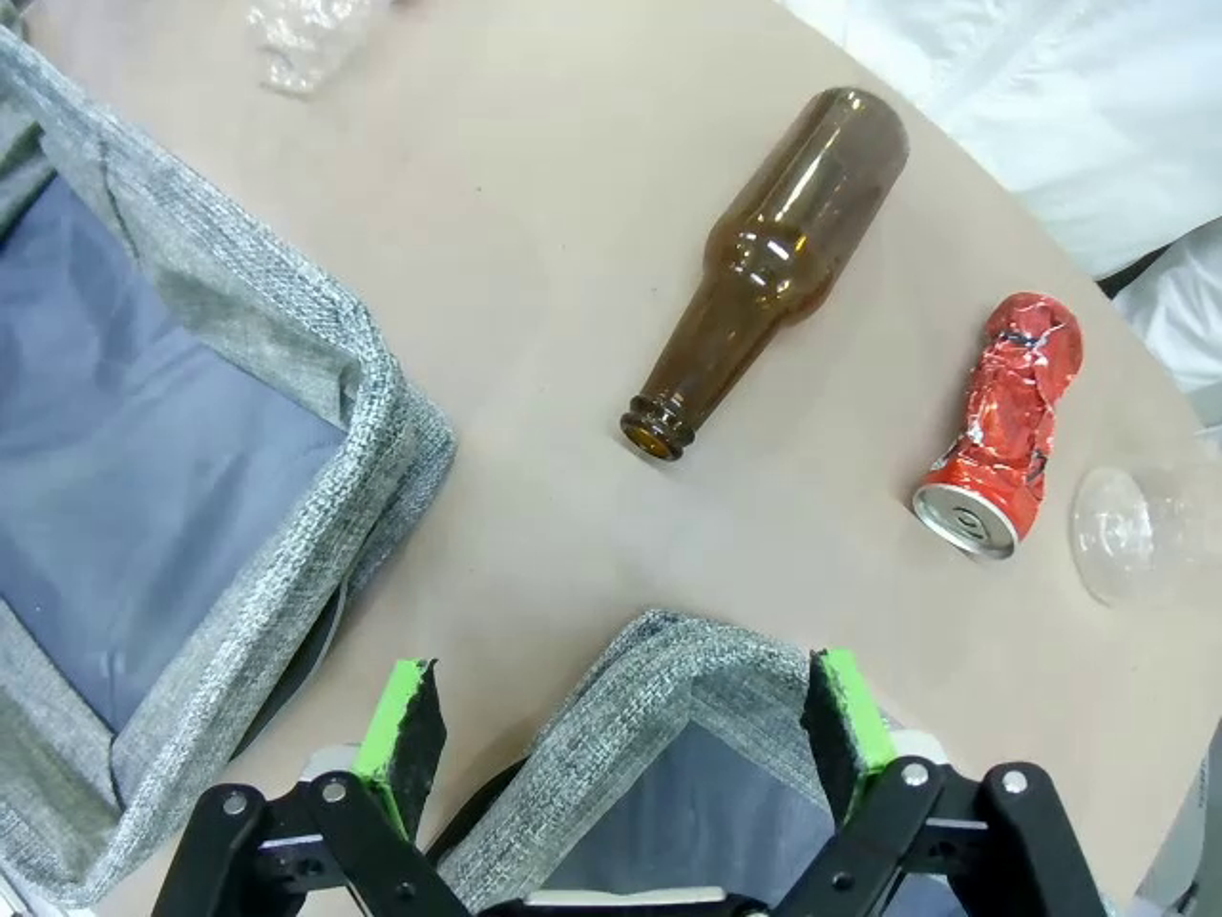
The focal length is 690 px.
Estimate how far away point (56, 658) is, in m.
0.22
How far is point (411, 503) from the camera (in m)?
0.25
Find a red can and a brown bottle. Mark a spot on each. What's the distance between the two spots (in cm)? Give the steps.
Red can: pixel (1003, 426), depth ≈ 27.2 cm
Brown bottle: pixel (774, 268), depth ≈ 25.3 cm
Offset across the image ≈ 12.5 cm
Depth offset = 27.2 - 25.3 = 1.9 cm
Total distance = sqrt(offset across the image^2 + depth offset^2) = sqrt(12.5^2 + 1.9^2) = 12.6 cm
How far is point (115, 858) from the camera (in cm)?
14.3
